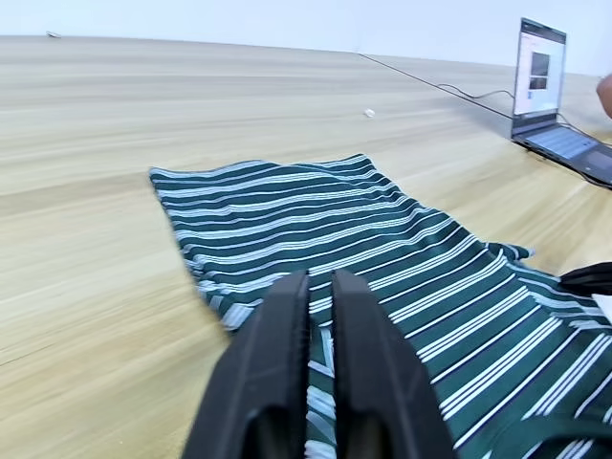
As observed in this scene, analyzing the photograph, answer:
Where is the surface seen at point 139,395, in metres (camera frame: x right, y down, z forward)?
(-0.094, 0.082, 0.159)

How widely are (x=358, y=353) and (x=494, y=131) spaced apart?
669 mm

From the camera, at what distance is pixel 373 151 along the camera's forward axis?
40.9cm

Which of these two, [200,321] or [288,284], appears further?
[200,321]

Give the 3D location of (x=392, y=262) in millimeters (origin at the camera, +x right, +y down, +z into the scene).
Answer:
(71, 14, 251)

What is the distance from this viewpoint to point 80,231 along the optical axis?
228mm

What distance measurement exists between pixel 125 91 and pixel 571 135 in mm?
837

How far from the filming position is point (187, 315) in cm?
19.4

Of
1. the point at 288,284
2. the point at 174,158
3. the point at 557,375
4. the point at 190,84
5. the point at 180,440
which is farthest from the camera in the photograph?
the point at 190,84

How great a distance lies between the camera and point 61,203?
9.71 inches

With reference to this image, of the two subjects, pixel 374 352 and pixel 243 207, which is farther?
pixel 243 207

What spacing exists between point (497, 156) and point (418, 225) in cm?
30.6

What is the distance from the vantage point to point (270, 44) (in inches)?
27.34

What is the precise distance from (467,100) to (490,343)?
697mm

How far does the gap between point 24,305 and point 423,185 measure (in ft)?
1.271

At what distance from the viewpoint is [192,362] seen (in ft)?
0.576

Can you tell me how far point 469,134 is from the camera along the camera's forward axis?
1.737 feet

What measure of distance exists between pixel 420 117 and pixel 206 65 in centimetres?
41.1

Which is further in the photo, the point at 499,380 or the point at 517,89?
the point at 517,89

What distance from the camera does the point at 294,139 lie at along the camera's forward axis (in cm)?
40.0

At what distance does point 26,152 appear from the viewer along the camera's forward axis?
0.908ft

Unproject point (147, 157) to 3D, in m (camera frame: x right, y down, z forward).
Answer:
(-0.175, -0.097, 0.312)

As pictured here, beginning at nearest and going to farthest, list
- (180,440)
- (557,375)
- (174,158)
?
(180,440) → (557,375) → (174,158)
